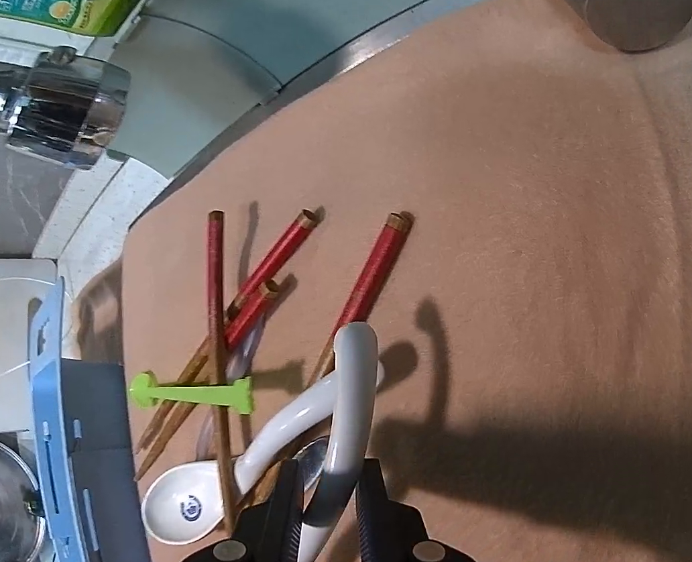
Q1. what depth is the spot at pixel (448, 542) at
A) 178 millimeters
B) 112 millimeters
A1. B)

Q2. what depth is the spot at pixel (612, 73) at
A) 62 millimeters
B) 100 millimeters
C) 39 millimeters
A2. B)

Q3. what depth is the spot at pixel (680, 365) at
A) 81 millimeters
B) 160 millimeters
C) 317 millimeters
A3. A)

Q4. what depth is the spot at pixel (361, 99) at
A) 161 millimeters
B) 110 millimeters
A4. A)

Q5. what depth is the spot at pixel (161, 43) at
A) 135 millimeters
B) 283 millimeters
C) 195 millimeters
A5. C)

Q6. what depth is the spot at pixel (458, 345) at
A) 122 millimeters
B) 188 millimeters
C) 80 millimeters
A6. A)

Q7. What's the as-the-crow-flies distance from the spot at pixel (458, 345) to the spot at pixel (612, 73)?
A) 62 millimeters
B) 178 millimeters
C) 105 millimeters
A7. C)

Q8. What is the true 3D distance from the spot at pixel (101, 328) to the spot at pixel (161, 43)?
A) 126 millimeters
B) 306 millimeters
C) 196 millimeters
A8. B)

